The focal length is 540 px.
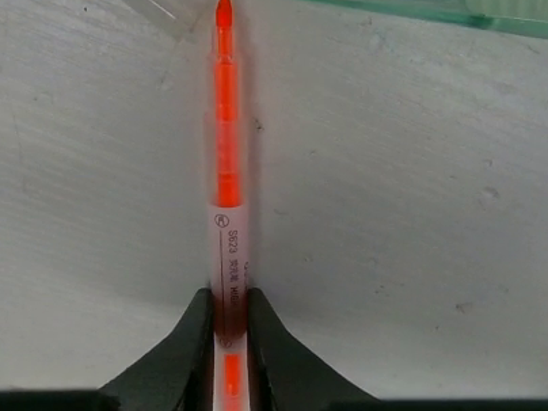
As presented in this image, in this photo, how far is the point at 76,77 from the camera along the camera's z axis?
0.390 feet

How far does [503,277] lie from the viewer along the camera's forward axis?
14.2 centimetres

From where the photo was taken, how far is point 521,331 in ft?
0.496

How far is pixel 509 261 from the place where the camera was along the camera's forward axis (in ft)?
0.457

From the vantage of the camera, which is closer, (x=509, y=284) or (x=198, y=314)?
(x=198, y=314)

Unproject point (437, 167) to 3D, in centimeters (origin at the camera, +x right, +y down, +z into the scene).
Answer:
(3.8, -0.9, 12.7)

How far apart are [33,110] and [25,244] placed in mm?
41

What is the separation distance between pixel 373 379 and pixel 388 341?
0.053 ft

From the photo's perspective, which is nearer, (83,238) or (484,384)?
(83,238)

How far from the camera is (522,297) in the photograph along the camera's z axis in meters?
0.145

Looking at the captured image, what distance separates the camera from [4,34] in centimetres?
11.4

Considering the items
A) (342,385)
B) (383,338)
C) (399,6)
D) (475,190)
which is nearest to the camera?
(342,385)

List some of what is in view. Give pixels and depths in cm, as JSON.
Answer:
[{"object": "red pen", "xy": [224, 137], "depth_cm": 12.3}]

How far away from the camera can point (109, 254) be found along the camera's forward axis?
0.144 m

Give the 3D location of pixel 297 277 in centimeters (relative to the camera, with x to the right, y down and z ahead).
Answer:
(0.6, 2.0, 14.5)

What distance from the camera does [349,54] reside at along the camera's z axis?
11.5cm

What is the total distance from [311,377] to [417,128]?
0.064 meters

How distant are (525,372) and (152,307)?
0.364ft
